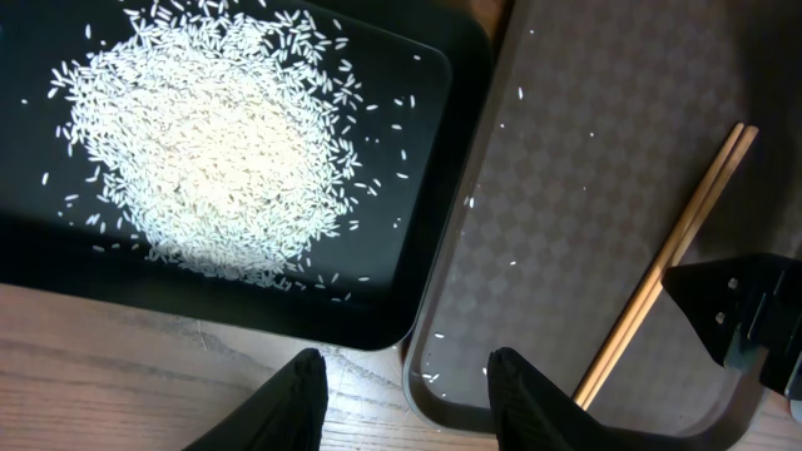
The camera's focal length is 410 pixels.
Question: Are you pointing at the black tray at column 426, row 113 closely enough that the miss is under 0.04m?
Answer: Yep.

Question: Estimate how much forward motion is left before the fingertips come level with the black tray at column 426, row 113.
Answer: Approximately 0.179m.

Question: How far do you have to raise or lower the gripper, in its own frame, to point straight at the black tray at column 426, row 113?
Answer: Up by 0.025m.

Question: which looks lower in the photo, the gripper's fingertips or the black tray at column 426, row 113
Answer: The gripper's fingertips.

